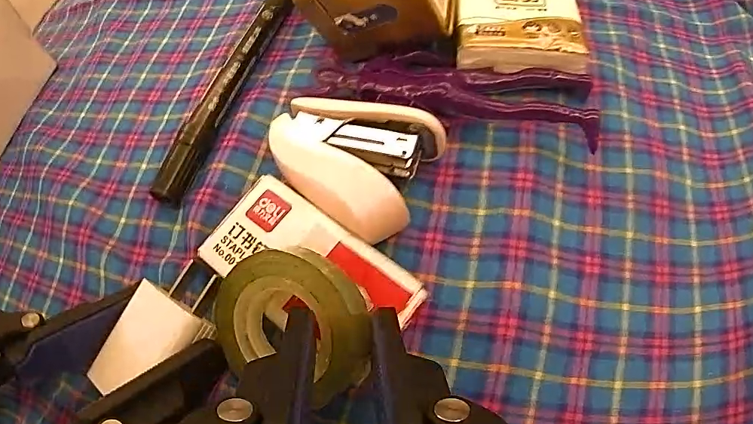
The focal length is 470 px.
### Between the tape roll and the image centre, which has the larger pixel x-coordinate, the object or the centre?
the centre

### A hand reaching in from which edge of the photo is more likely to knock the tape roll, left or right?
left

